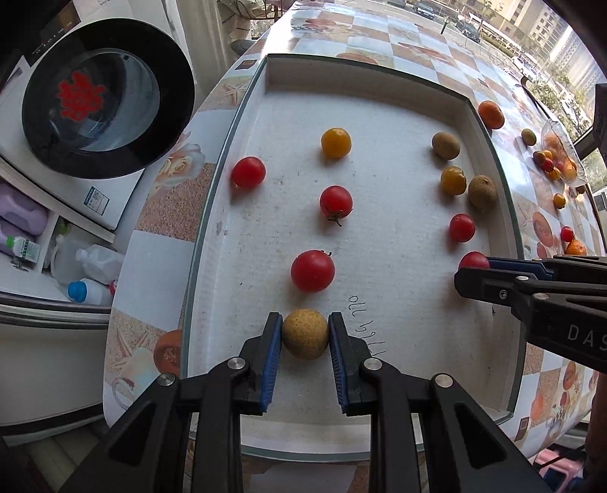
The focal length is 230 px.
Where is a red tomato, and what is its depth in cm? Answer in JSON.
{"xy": [313, 269], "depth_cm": 11.7}
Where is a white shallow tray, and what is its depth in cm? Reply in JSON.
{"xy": [395, 259], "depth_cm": 14.0}
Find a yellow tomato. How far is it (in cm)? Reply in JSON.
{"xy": [336, 142], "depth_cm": 14.4}
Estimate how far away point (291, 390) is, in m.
0.12
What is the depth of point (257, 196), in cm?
14.9
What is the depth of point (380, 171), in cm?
15.7
